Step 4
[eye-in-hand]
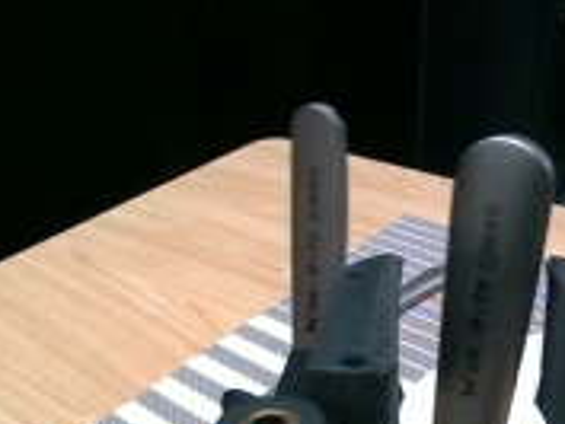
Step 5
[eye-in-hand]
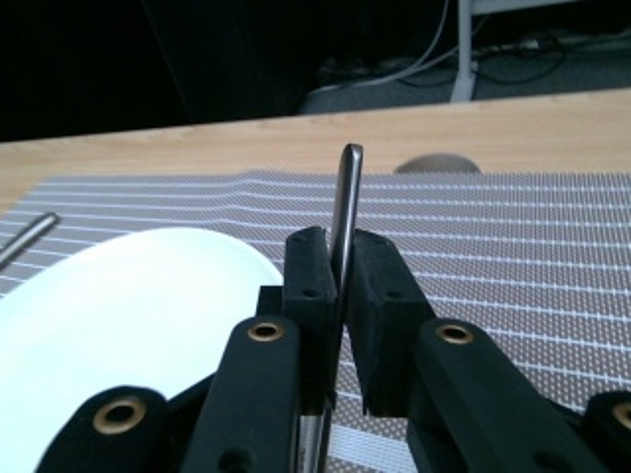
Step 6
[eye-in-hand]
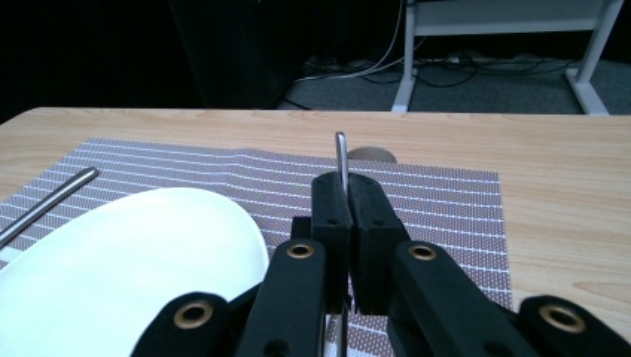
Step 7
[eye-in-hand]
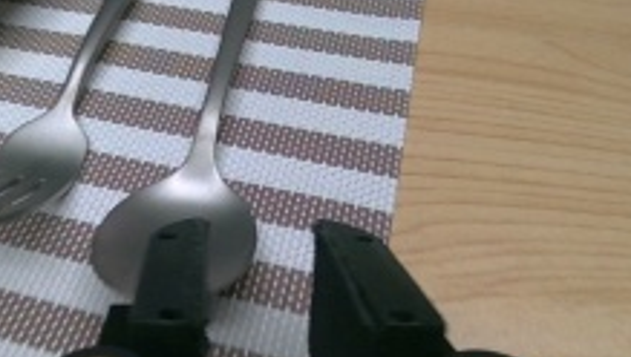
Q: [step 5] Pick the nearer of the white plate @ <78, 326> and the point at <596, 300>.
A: The point at <596, 300>
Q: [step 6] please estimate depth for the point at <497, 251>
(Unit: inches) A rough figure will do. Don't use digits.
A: Eight inches
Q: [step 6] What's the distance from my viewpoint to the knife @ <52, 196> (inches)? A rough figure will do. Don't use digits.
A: Twelve inches
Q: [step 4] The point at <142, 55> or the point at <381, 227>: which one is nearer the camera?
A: The point at <381, 227>
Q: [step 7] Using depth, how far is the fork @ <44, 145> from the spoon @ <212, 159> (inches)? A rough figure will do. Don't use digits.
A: Two inches
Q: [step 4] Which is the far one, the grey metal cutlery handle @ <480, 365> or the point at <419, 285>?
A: The point at <419, 285>
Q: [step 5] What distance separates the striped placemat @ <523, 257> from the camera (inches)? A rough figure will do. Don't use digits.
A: Eight inches
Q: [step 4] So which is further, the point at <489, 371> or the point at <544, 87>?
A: The point at <544, 87>
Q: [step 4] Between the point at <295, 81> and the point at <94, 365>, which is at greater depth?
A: The point at <295, 81>
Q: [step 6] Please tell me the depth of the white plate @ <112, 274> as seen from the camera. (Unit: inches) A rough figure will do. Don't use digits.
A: Nine inches
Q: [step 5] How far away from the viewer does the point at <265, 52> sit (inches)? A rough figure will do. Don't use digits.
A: Fifty-six inches
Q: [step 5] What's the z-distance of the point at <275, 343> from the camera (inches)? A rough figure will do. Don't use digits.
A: Three inches
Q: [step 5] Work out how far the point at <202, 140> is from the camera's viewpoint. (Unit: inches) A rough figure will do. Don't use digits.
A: Fourteen inches
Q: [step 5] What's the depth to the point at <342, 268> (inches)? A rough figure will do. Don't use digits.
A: Four inches
